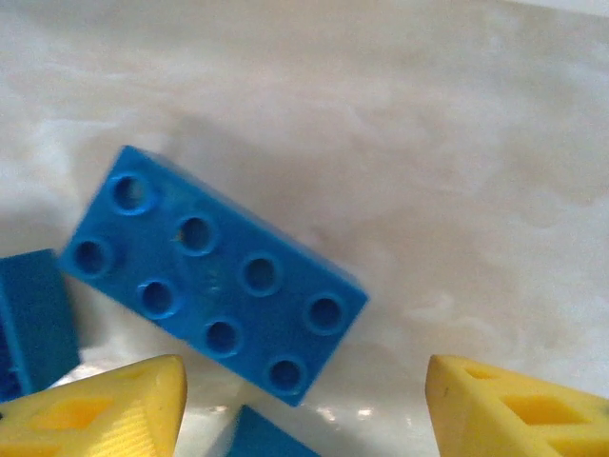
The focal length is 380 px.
### Would pushing the blue lego @ (162, 243) to the left, as seen from the camera, move it toward the blue brick @ (259, 438)?
no

### Which direction word would guide someone correctly about where the blue brick @ (259, 438) is relative to the blue lego @ (162, 243), right or left?
right

### If y grows downward from the top of the photo, does the blue brick @ (259, 438) have a smaller y than the blue lego @ (162, 243)?
no

